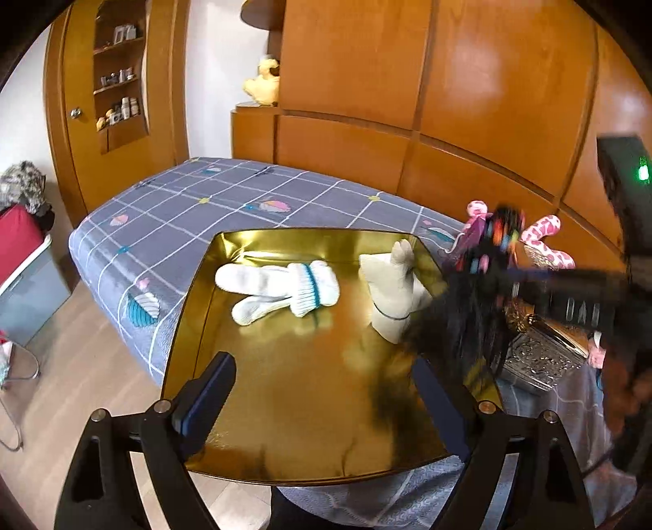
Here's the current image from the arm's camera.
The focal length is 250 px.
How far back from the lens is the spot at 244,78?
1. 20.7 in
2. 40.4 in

2

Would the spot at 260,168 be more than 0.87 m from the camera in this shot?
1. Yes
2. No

2

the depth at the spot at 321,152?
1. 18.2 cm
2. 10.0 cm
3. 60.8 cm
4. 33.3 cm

3

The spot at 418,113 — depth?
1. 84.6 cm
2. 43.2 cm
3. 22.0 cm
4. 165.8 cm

2

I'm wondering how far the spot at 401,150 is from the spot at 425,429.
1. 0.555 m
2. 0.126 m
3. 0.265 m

1

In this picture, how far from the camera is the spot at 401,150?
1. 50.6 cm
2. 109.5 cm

1

